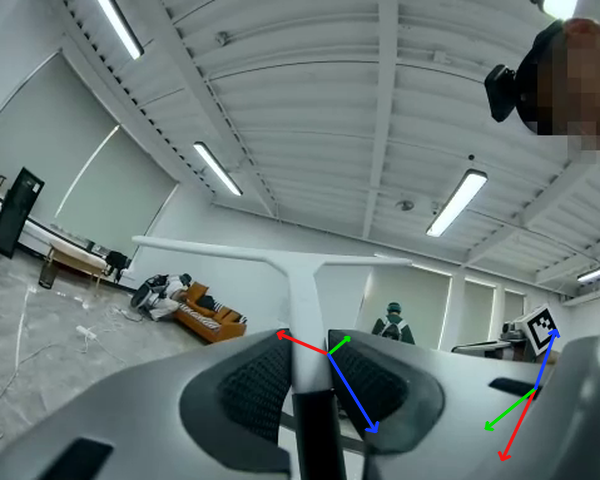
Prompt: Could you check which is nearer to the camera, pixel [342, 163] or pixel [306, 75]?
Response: pixel [306, 75]

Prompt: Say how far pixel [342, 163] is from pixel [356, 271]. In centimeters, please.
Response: 215 cm

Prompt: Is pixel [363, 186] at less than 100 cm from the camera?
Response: no

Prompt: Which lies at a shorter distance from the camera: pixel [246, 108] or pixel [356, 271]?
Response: pixel [246, 108]

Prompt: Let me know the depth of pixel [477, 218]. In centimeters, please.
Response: 207 cm

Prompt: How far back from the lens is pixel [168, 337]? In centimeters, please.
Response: 251 cm

